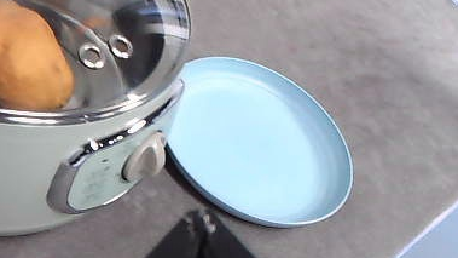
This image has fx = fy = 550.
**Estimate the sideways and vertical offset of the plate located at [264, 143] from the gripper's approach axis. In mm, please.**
Go 64 millimetres right and 144 millimetres down.

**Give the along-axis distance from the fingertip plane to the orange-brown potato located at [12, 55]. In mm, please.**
Estimated 240 millimetres.

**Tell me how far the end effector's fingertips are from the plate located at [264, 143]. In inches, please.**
roughly 16.4 inches

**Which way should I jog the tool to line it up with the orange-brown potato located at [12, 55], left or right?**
Left, as far as I can tell.

